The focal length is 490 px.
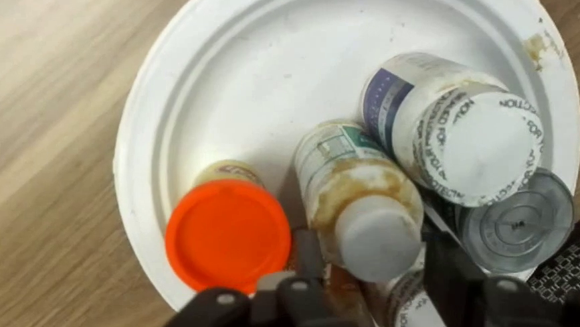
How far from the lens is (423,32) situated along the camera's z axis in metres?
0.23

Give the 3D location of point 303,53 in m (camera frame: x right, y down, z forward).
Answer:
(0.006, -0.050, 0.227)

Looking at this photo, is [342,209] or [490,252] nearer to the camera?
[342,209]

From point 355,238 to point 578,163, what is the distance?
5.76 inches

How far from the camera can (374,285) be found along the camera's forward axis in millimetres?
197

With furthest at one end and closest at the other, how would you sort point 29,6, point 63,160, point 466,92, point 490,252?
point 63,160 → point 29,6 → point 490,252 → point 466,92

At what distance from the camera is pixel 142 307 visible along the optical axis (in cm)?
26.3

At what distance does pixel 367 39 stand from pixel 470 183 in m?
0.09

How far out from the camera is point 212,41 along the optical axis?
208 mm

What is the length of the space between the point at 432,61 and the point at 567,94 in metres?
0.07

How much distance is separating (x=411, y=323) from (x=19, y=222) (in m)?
0.19

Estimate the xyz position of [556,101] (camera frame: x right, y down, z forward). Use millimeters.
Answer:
(120, -28, 225)

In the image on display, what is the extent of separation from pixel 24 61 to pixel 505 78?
0.709 feet

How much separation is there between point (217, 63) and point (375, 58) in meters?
0.07

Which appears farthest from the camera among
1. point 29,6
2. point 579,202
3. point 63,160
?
point 579,202

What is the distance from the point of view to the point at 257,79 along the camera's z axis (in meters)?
0.23

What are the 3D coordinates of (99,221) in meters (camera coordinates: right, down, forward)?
(-0.097, 0.029, 0.247)

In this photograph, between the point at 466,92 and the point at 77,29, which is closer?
the point at 466,92

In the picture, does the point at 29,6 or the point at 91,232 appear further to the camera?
the point at 91,232

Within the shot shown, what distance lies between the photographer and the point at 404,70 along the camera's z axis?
199 mm

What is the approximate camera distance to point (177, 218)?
0.19m

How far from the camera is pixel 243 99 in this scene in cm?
23.1

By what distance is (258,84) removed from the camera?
0.23 meters
